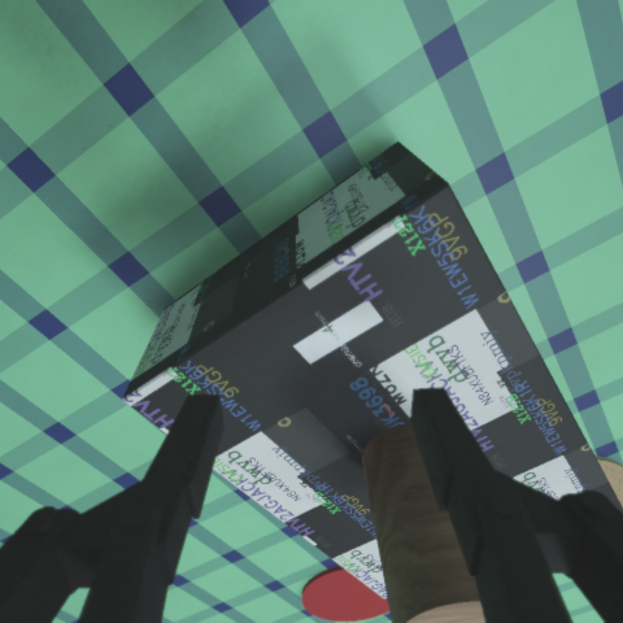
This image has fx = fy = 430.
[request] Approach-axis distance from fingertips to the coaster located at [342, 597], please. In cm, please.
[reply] 15.5 centimetres.
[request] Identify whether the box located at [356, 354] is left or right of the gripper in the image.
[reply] Right.
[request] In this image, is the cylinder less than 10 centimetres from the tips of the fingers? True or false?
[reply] True.
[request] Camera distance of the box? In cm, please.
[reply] 16.2 centimetres.
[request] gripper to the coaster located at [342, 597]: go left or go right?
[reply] Right.
